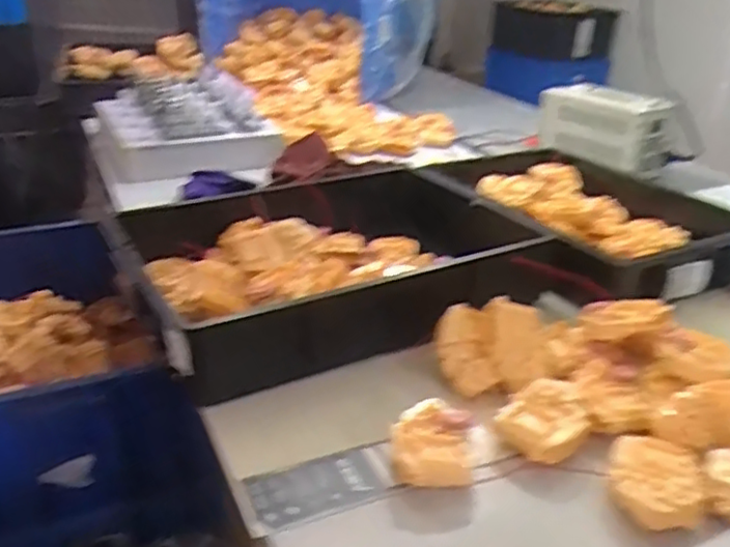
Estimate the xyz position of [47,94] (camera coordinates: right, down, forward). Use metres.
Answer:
(-1.008, -0.568, 2.174)

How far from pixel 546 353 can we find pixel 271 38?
166.0cm

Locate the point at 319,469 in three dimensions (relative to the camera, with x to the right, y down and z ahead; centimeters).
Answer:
(-4.1, 17.7, 61.9)

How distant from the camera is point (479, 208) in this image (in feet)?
3.271

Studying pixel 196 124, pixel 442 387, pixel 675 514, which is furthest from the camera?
pixel 196 124

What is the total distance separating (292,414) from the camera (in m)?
0.694

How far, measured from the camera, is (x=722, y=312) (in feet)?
2.978

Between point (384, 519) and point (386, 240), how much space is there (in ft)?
1.672

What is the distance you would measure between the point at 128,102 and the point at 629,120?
3.727 feet

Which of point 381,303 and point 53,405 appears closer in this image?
point 381,303

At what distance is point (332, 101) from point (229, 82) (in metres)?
0.406

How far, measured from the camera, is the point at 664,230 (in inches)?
42.51

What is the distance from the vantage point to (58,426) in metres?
0.882

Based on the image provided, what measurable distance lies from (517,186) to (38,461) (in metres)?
0.799

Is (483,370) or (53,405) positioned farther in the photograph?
(53,405)

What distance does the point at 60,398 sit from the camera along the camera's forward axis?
2.832 feet

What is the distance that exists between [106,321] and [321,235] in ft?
1.771

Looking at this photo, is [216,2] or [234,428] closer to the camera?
[234,428]

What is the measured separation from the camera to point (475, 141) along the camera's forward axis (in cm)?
169.6

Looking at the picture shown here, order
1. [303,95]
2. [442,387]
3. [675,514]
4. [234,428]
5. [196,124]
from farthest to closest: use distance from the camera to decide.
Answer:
[303,95], [196,124], [442,387], [234,428], [675,514]

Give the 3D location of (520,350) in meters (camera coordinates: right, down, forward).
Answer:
(0.165, 0.082, 0.731)

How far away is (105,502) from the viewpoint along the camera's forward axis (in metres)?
0.958

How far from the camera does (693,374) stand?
69.0cm
